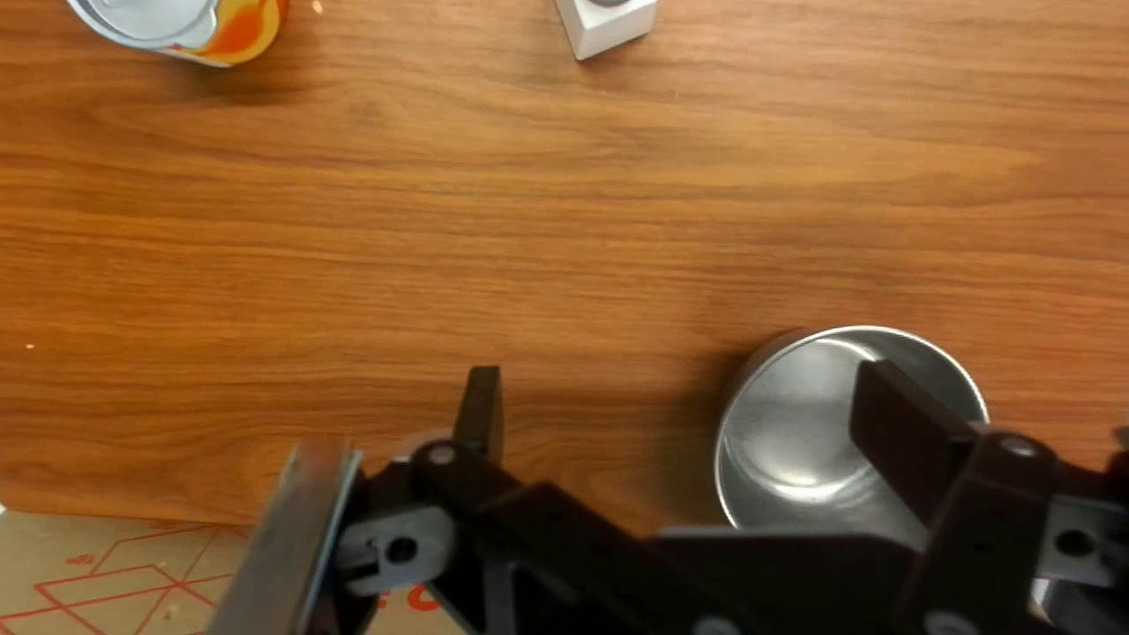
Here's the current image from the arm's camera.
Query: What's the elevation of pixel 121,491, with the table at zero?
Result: 0.0 inches
